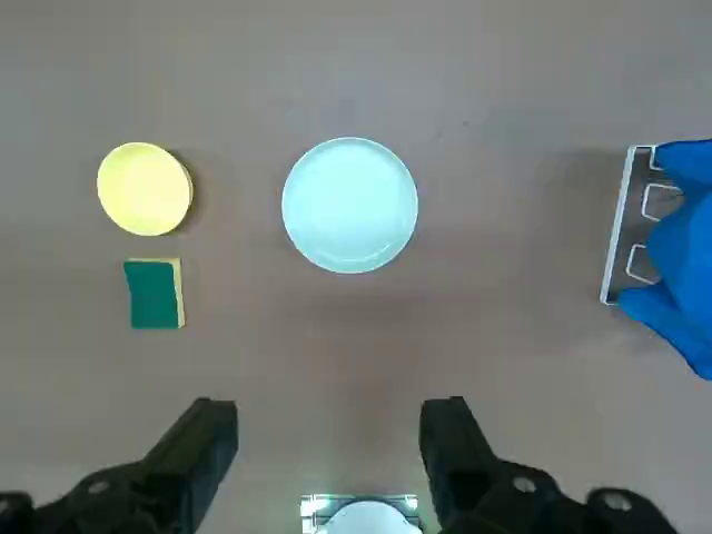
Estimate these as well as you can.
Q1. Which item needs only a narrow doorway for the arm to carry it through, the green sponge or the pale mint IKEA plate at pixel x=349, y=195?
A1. the green sponge

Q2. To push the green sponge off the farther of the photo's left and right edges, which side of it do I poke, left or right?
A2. left

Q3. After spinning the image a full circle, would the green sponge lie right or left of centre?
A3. left

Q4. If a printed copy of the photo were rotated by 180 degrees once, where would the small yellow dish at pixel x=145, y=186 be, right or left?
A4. right

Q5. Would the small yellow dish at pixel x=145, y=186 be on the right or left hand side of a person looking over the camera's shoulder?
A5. left

